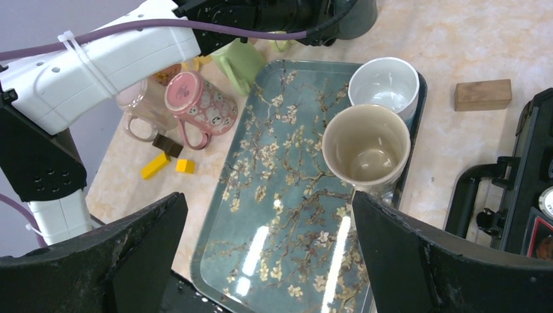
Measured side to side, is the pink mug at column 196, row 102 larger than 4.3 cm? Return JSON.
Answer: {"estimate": true}
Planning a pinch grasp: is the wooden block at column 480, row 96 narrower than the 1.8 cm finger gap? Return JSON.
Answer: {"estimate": false}
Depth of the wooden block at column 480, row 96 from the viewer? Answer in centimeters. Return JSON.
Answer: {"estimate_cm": 37.2}
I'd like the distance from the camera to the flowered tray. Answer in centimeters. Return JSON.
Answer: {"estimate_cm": 45.1}
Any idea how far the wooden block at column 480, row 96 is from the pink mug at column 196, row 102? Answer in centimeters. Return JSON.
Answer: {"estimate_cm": 42.2}
